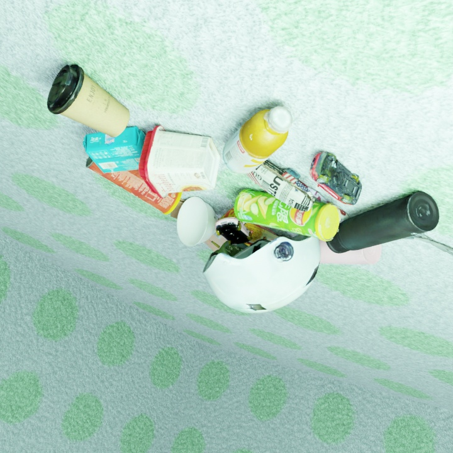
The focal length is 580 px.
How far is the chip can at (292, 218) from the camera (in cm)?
113.6
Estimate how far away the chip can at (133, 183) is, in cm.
129.5
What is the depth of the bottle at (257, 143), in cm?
92.5
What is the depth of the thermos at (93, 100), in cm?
101.7
